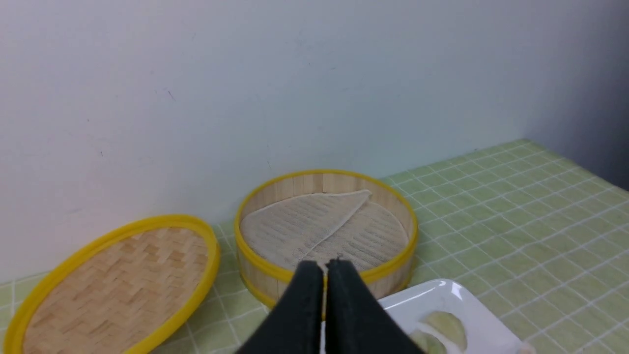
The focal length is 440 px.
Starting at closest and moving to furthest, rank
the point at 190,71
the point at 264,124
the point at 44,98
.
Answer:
the point at 44,98, the point at 190,71, the point at 264,124

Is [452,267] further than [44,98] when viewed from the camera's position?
Yes

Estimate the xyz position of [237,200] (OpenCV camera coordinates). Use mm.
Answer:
(-128, 29, 722)

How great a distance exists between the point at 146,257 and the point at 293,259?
20.1cm

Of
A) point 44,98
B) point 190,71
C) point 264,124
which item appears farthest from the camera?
point 264,124

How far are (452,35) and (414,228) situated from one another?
0.357 meters

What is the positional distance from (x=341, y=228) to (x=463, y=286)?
0.631ft

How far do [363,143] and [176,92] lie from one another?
335mm

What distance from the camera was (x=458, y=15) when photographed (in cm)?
73.9

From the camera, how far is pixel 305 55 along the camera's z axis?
64.8 centimetres

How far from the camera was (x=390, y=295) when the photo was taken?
57.4 cm

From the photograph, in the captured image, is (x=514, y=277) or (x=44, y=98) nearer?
(x=44, y=98)

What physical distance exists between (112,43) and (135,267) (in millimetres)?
290

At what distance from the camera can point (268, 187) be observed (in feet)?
2.301

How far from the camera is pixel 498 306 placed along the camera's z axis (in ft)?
1.906

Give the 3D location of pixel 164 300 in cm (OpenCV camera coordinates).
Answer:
(-18.0, 14.0, 53.0)

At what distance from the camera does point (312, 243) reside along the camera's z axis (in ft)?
2.109

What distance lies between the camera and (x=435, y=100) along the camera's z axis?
809 millimetres

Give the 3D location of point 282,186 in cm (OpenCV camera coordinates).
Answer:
(-5.5, 0.6, 72.3)

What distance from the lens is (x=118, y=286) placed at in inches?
23.01

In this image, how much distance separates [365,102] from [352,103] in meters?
0.026

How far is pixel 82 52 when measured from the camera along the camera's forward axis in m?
0.518

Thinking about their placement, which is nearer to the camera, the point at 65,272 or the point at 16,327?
the point at 16,327
